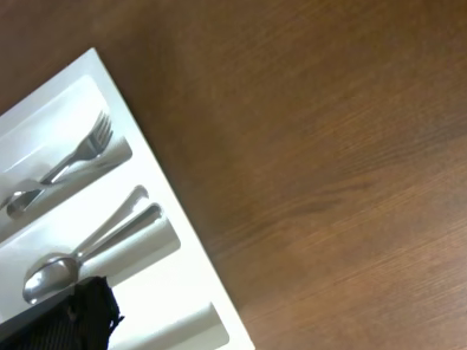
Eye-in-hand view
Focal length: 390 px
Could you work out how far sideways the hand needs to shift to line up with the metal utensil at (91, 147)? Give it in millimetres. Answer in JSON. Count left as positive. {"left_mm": 229}
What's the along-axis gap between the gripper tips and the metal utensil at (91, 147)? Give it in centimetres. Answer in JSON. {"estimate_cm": 32.3}
